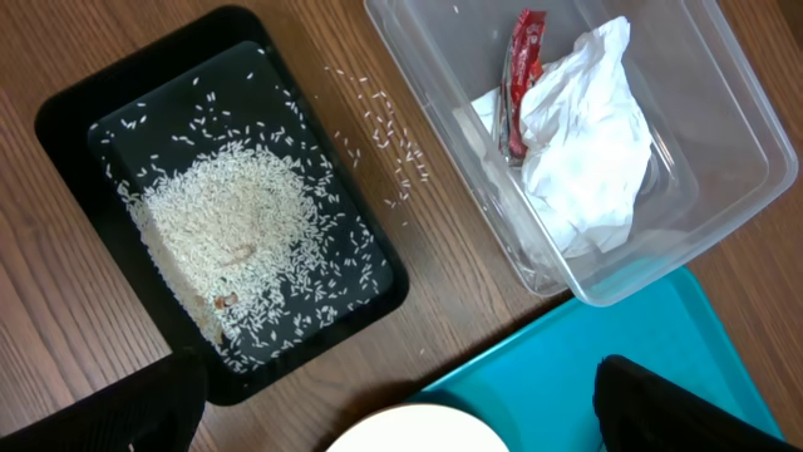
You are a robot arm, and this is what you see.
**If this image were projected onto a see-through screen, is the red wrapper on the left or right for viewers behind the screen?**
Left

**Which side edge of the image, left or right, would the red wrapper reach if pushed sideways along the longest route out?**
Left

